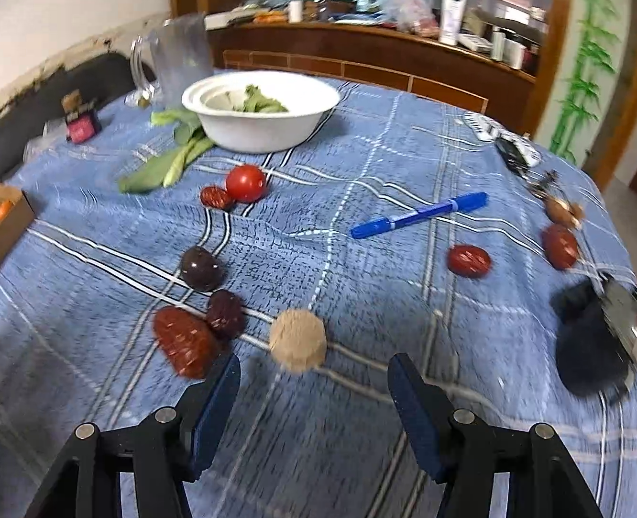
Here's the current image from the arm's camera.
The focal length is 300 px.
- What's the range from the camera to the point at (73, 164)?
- Maybe 0.286 m.
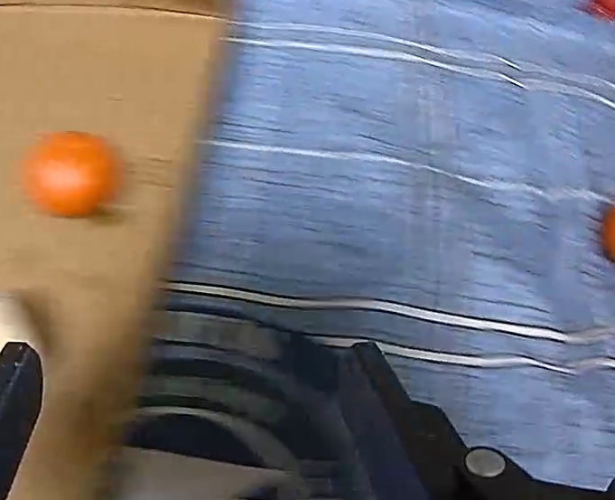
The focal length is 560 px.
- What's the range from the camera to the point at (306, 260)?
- Maybe 0.206 m.
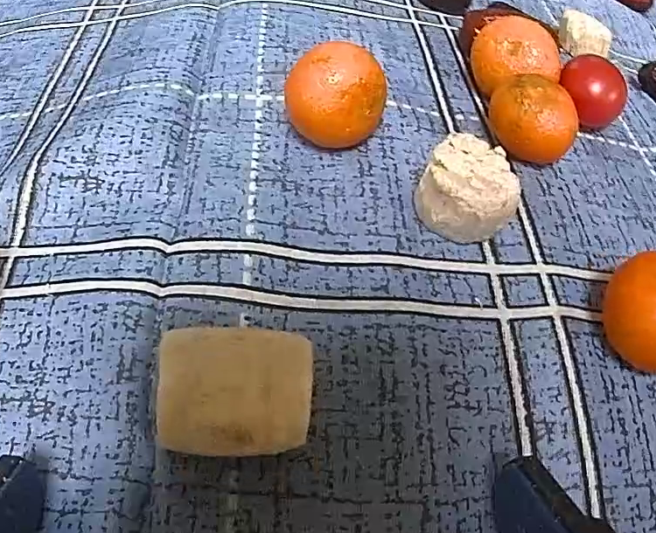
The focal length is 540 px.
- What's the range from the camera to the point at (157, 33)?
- Maybe 0.206 m.
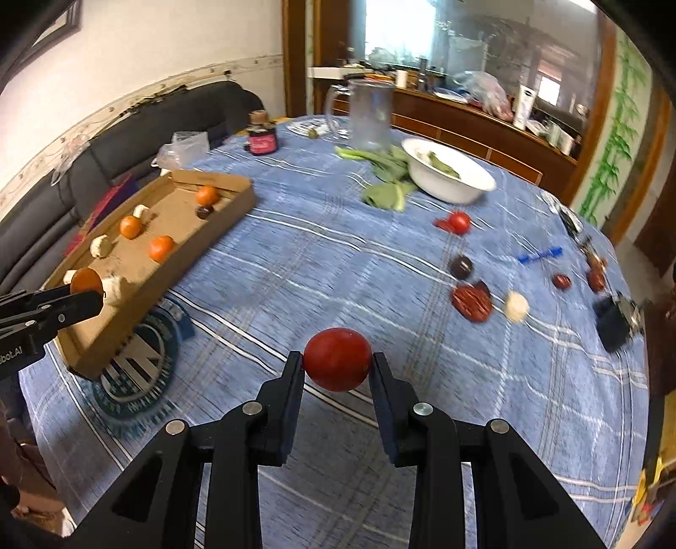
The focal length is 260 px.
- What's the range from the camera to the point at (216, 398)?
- Maybe 0.171 m.
